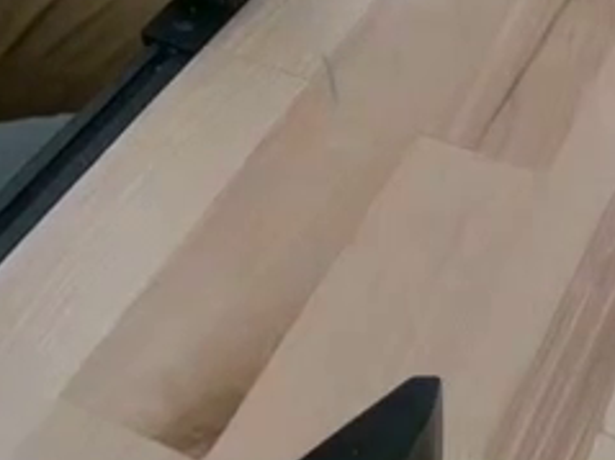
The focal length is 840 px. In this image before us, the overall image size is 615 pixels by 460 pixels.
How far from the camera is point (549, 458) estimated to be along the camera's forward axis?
21.5 cm

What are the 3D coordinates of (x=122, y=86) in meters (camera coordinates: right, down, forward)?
(-0.063, -0.051, 0.321)

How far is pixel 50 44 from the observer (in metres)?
0.619

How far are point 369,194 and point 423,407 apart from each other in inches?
7.42

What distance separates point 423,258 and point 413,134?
0.052 metres

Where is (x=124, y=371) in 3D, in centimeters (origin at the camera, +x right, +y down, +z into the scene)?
(-5.0, 4.0, 25.0)

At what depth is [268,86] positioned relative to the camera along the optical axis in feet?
1.027

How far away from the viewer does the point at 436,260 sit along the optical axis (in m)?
0.259

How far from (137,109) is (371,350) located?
129mm

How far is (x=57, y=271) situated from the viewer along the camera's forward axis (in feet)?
0.900

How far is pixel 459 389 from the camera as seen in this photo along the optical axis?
0.231 m

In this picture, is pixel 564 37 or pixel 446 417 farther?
pixel 564 37

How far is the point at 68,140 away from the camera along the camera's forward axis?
307 millimetres

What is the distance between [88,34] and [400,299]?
0.435 meters

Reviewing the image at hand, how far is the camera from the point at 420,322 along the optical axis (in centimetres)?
24.6

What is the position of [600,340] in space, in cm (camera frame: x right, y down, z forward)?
(8.7, 3.3, 23.4)

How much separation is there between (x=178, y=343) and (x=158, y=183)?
62 mm

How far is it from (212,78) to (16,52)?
0.344 meters

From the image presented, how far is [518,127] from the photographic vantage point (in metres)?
0.288

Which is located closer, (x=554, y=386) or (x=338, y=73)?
(x=554, y=386)
